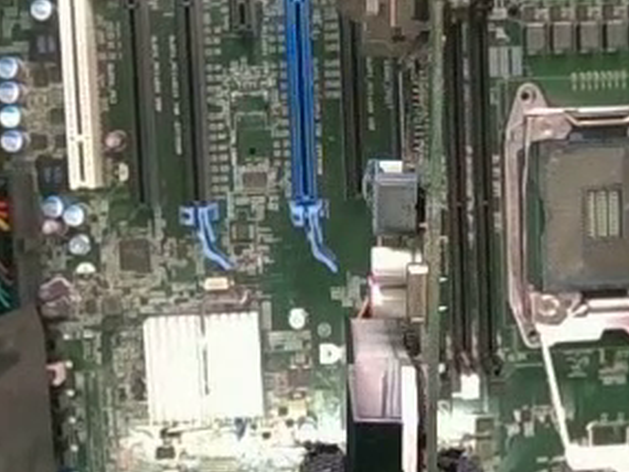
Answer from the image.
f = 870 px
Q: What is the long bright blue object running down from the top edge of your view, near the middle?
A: It is a blue expansion card slot on the circuit board.
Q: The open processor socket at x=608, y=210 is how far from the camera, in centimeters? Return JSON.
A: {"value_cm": 33.5}
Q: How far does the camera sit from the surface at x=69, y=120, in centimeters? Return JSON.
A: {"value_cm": 32.2}
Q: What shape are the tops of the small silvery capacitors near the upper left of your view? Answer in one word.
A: Round
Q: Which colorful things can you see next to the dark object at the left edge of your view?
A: Red, yellow and green wires
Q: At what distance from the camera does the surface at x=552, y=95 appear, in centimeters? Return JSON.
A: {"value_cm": 33.1}
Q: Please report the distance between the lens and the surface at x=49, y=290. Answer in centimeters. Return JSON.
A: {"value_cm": 33.4}
